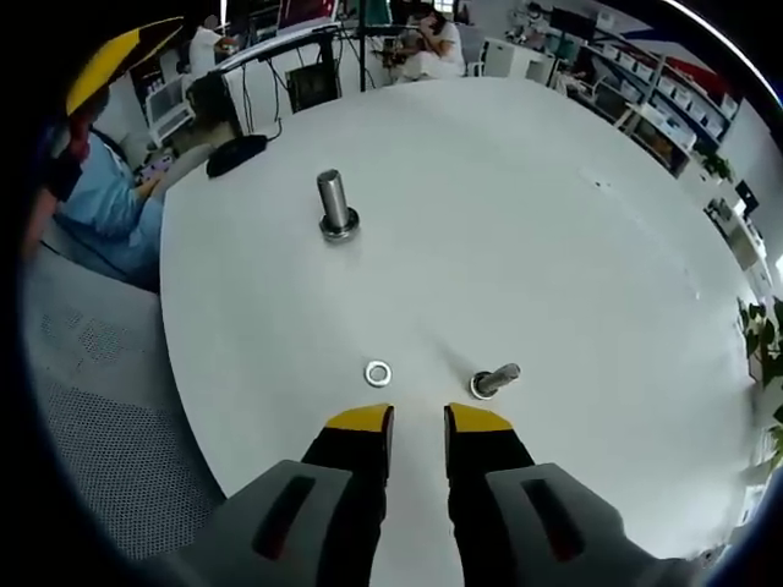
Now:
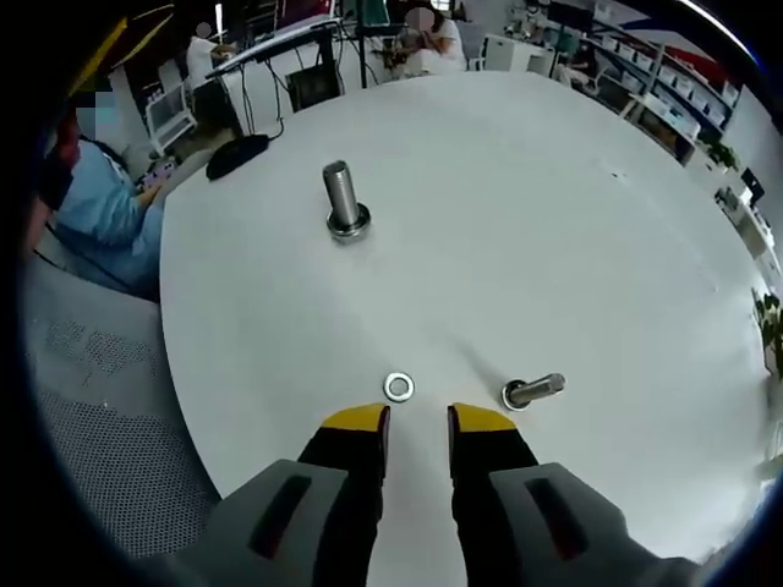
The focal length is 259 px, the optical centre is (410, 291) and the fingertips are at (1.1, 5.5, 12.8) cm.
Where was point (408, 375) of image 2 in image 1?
[387, 363]
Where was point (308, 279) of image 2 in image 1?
[301, 276]
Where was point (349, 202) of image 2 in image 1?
[340, 207]
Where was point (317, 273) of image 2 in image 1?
[309, 271]
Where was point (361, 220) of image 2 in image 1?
[351, 223]
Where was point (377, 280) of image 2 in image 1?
[364, 279]
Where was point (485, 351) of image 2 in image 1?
[461, 347]
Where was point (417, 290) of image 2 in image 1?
[400, 289]
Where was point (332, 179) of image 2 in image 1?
[325, 186]
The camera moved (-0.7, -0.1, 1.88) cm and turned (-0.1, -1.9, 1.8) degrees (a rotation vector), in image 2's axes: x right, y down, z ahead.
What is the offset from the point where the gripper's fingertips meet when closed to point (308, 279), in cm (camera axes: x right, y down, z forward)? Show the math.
Same point in image 1: (301, 276)
Lens distortion: small
Corrected for the turn = (301, 276) rotated by (0.1, 1.9, -1.8) degrees = (311, 279)
Disparity in x = 311 − 308 = 3 px, too small to triangulate
Estimated depth ≈ 19.2 cm
Right of the camera ≈ -8.0 cm
Down from the camera ≈ -0.9 cm
From the fingertips = (right, down, depth) − fingertips = (-8.0, -0.9, 19.2) − (1.1, 5.5, 12.8) = (-9.1, -6.4, 6.4) cm
Is that point where the fingertips would close? no
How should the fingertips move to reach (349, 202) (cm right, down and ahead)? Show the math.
Same point in image 1: (340, 207)
Lens distortion: small
Corrected for the turn = (340, 207) rotated by (0.1, 1.9, -1.8) degrees = (347, 209)
Disparity in y = 209 − 202 = 7 px, too small to triangulate
Estimated depth ≈ 17.9 cm
Right of the camera ≈ -4.5 cm
Down from the camera ≈ -6.6 cm
From the fingertips = (right, down, depth) − fingertips = (-4.5, -6.6, 17.9) − (1.1, 5.5, 12.8) = (-5.6, -12.1, 5.1) cm
Is that point where the fingertips would close? no
